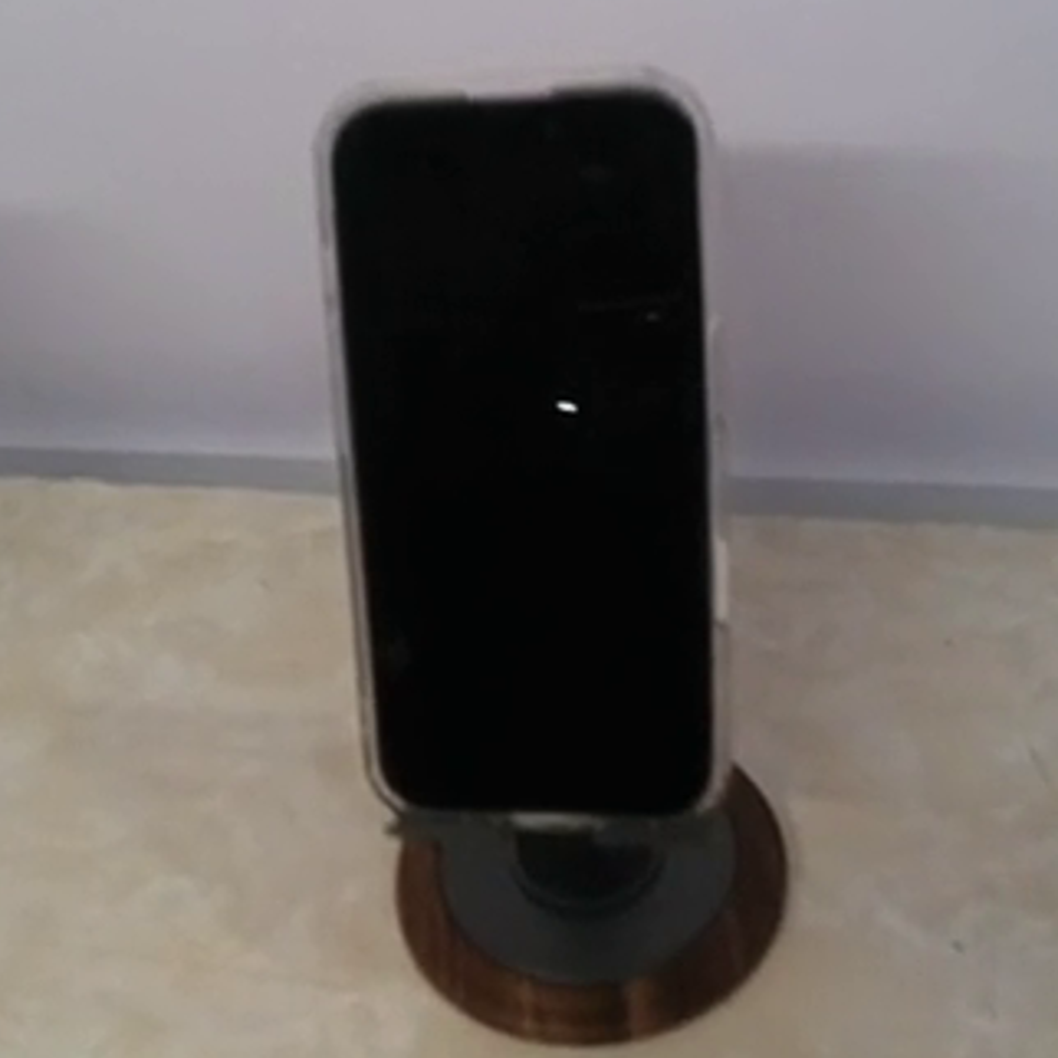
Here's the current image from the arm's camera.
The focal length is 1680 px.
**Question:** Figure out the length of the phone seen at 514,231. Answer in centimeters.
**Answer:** About 14.6 cm

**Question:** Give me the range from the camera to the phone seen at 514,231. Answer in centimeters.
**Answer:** About 30.9 cm

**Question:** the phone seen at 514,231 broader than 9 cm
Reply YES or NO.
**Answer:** NO

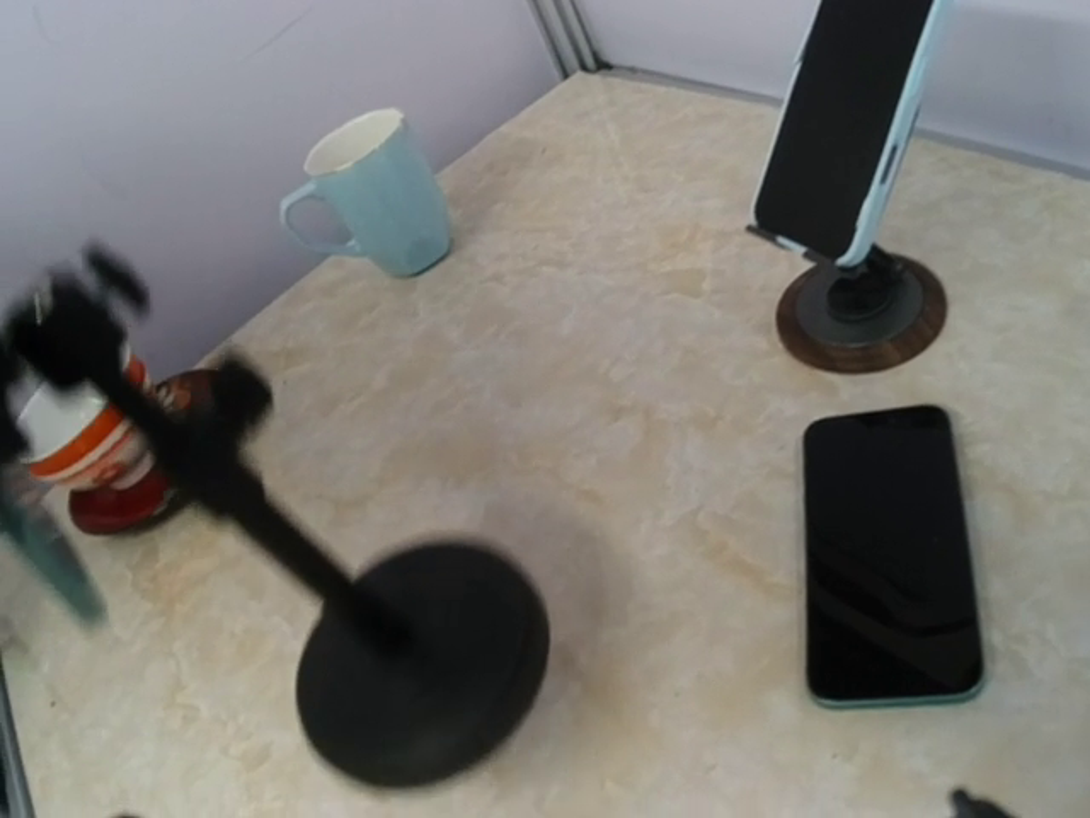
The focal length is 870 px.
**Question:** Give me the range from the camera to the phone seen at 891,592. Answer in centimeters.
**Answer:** About 34.1 cm

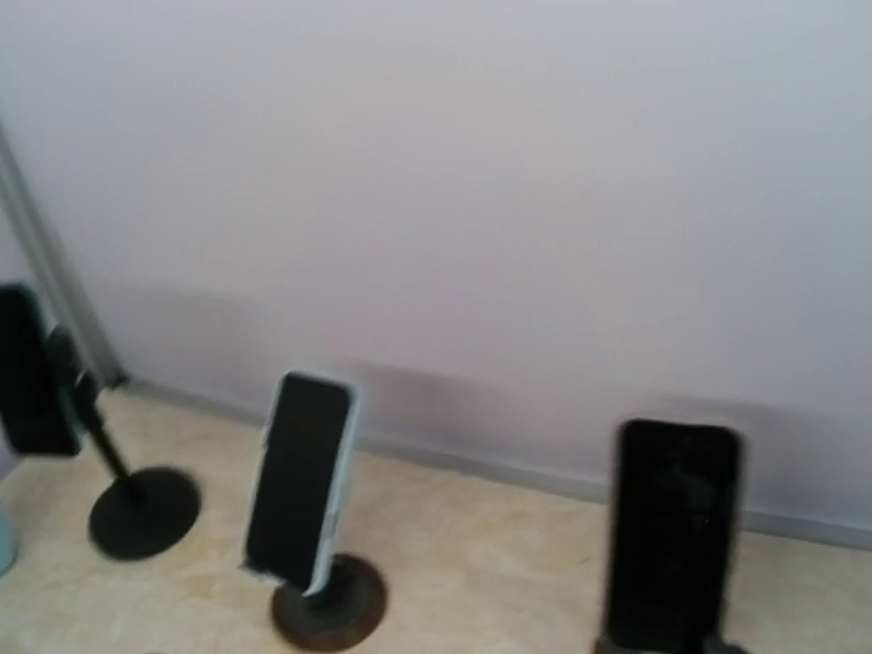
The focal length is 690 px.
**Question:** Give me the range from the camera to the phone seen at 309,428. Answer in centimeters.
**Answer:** About 47.1 cm

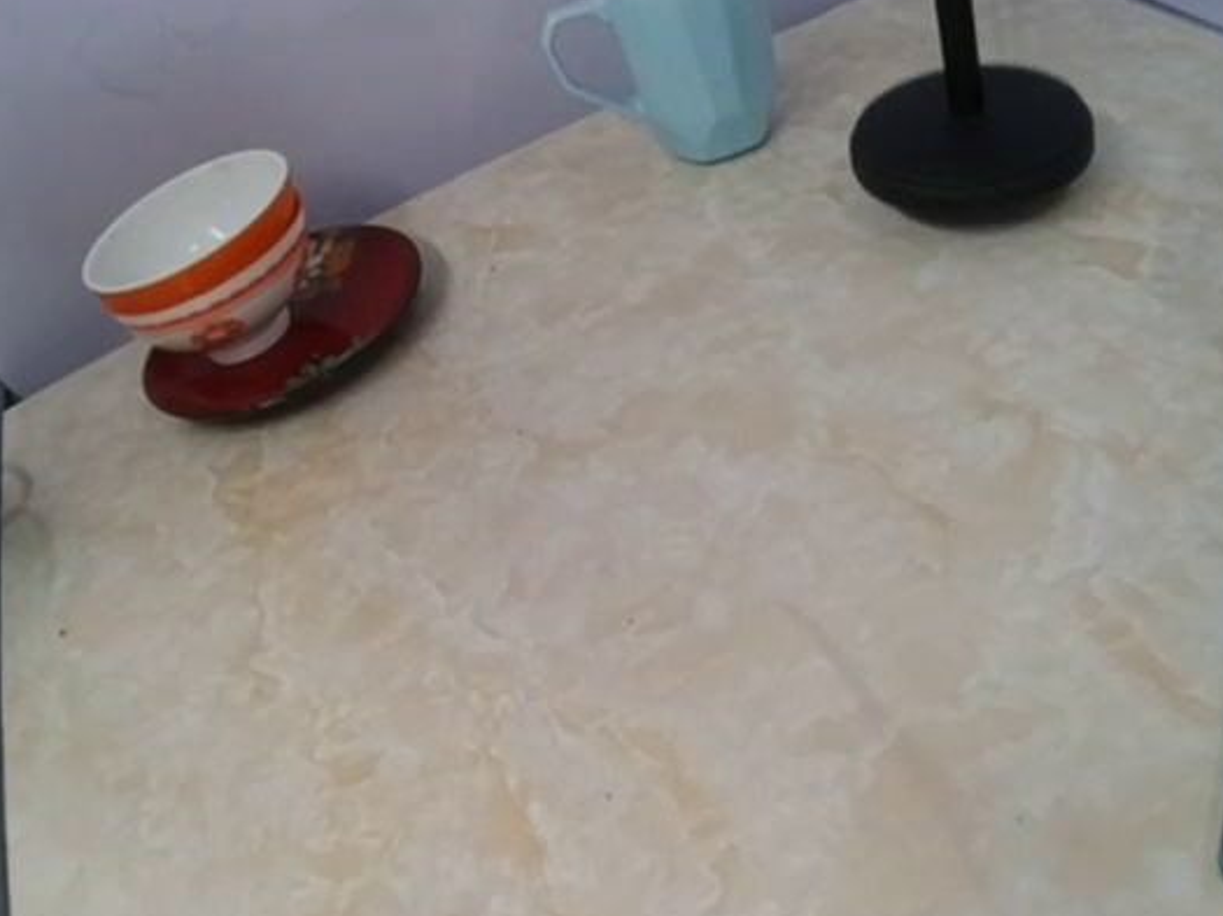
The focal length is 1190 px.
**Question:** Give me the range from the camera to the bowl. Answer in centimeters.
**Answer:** About 52.6 cm

